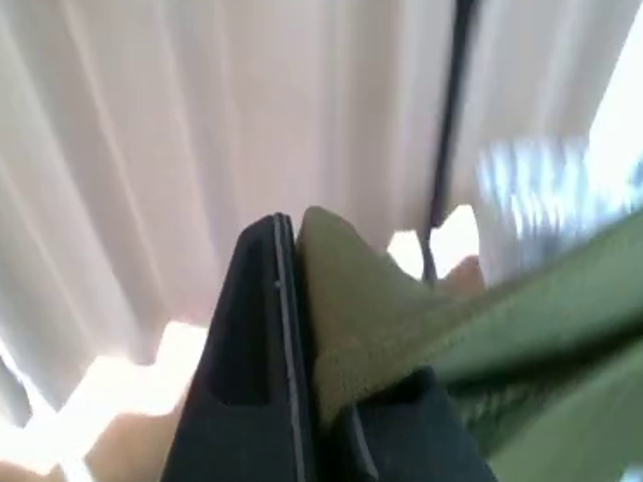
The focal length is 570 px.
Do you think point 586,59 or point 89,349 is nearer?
point 89,349

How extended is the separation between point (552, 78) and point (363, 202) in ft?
1.528

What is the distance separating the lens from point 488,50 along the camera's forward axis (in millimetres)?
1064

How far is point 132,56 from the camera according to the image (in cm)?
71.5

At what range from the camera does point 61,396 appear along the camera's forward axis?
98.3 cm

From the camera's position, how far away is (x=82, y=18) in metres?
0.661

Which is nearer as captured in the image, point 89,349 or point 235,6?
point 235,6

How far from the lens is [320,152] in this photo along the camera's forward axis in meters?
0.985

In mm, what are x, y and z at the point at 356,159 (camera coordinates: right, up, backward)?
(58, 147, -1041)

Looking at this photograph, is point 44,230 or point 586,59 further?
point 586,59

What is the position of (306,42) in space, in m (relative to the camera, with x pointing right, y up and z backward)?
(-0.026, 0.295, -0.848)

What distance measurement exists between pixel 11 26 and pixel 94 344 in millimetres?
557

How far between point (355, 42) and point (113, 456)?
831 millimetres

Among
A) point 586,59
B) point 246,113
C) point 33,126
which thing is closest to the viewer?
point 33,126

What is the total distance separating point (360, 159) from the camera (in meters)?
1.044

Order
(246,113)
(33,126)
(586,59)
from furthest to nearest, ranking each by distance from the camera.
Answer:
1. (586,59)
2. (246,113)
3. (33,126)

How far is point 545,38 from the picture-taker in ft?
3.688

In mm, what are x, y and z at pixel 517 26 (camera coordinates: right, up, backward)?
(344, 383, -1066)

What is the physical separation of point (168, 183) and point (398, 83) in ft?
1.401

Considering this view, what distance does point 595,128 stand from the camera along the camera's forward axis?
4.553ft

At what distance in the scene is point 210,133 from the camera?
0.844 metres

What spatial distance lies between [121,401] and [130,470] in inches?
5.43

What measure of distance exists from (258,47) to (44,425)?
2.536 feet
